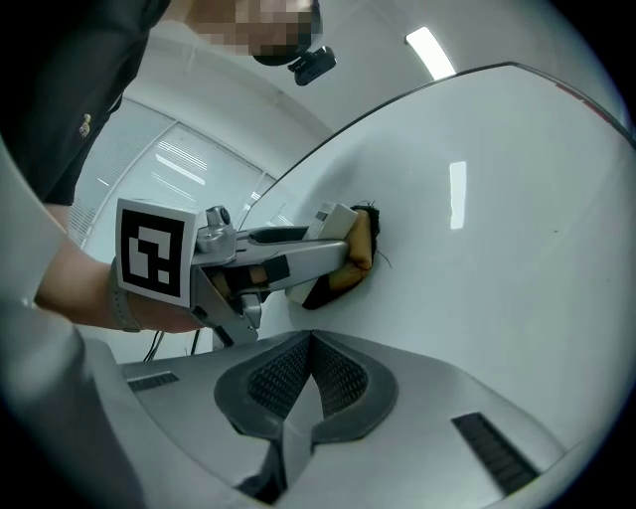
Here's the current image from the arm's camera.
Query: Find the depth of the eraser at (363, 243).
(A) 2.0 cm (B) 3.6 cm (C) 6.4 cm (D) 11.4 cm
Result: (D)
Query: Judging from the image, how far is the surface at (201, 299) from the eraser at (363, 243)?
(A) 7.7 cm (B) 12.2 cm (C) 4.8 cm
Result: (B)
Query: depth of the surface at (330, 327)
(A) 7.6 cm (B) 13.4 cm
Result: (B)
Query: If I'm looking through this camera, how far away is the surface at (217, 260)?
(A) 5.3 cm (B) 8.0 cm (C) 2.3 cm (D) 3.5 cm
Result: (B)
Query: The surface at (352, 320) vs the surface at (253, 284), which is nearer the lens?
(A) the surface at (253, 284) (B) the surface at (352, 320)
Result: (A)
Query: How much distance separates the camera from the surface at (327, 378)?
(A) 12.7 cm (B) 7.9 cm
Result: (B)
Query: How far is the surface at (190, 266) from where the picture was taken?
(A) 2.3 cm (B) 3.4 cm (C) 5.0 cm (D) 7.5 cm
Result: (D)
